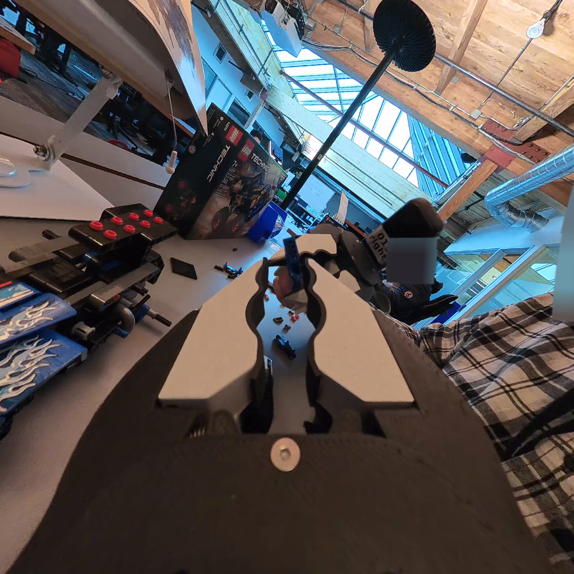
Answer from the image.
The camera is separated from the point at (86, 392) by 0.5ft.
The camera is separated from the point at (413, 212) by 0.8ft.
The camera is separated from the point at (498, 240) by 15.2ft.
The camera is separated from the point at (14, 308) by 0.3ft.
